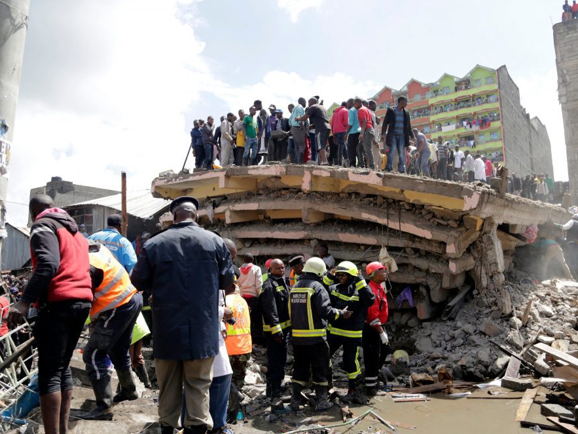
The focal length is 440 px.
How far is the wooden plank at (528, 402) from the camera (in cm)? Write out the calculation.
Endpoints: (532, 388), (518, 422)
Real size ≈ 37.0 cm
Apparent size = √((532 − 518)² + (422 − 388)²) = 37 px
Depth = focal length × real size ÷ apparent size = 440 × 37.0 ÷ 37 = 440.0 cm
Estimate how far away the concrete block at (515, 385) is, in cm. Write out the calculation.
Endpoints: (501, 382), (533, 386)
Real size ≈ 37.5 cm
Apparent size = √((533 − 501)² + (386 − 382)²) = 32 px
Depth = focal length × real size ÷ apparent size = 440 × 37.5 ÷ 32 = 515.6 cm
